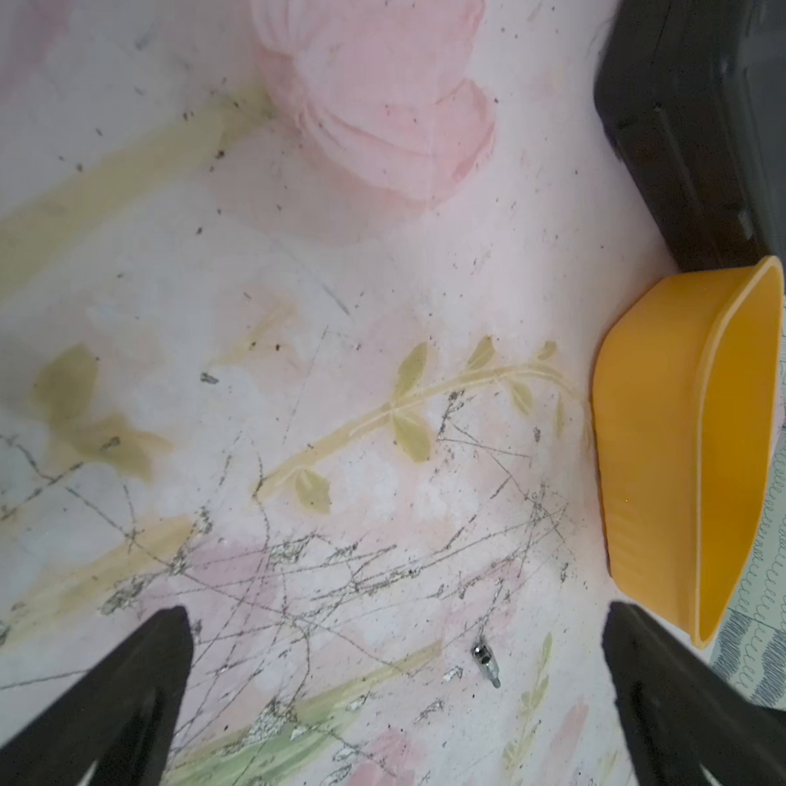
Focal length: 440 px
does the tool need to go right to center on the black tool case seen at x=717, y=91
yep
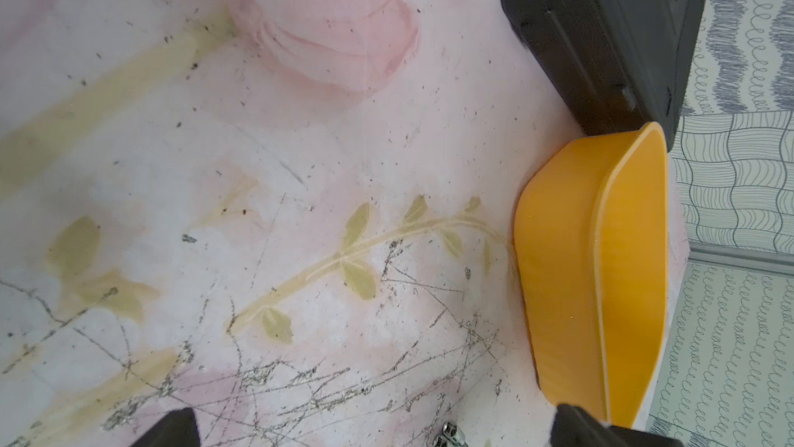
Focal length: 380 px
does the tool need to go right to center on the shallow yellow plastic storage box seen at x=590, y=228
yep
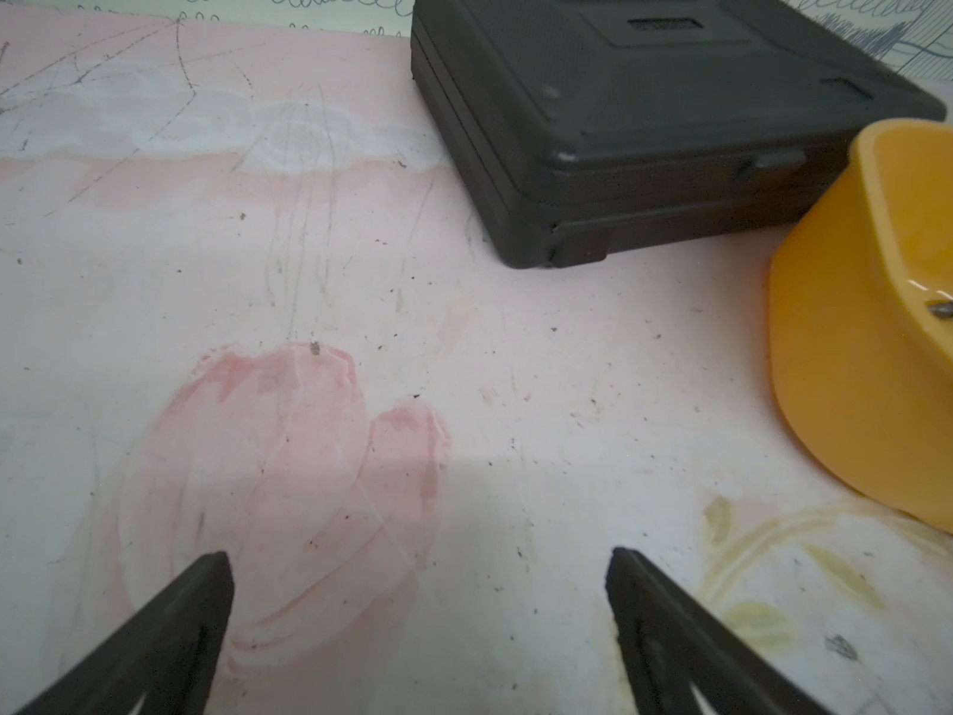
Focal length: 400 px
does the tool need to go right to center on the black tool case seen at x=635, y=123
yep
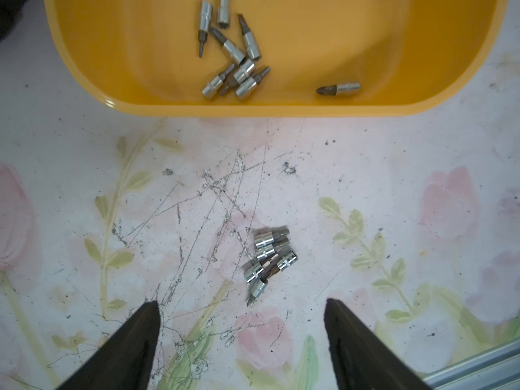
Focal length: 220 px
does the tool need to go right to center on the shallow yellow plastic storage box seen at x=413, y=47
yep
